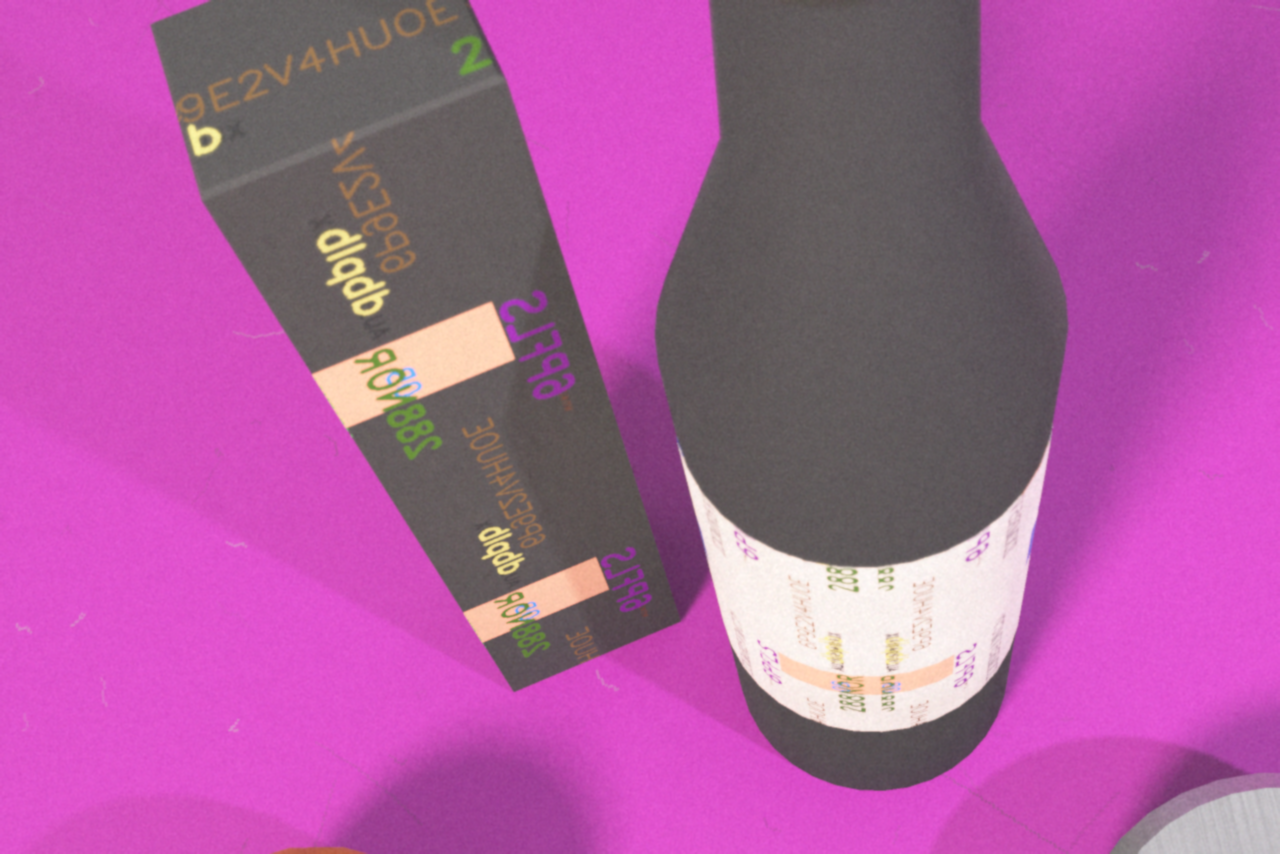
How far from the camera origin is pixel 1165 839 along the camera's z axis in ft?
0.898

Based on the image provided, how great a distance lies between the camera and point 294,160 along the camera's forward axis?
0.625ft

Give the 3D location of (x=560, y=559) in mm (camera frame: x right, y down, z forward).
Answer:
(-16, 27, 301)

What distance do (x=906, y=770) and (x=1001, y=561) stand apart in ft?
0.282

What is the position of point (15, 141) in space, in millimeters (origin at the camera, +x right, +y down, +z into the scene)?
(-194, -88, 461)

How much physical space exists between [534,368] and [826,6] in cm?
11.0

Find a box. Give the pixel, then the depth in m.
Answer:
(426, 302), 0.222 m

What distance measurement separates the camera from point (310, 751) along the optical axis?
0.345 meters

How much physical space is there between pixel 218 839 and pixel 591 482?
13.3cm

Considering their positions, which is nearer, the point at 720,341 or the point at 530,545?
the point at 720,341

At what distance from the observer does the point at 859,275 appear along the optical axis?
0.180 metres

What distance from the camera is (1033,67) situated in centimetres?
41.6

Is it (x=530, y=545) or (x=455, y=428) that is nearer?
(x=455, y=428)

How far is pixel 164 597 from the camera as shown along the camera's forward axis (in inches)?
14.64

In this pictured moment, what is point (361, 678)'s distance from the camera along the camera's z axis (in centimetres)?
35.3

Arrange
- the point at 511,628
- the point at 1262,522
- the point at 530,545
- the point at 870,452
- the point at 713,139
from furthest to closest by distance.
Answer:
1. the point at 713,139
2. the point at 1262,522
3. the point at 511,628
4. the point at 530,545
5. the point at 870,452

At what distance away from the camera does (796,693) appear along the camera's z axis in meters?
0.281

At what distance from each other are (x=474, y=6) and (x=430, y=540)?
239 millimetres
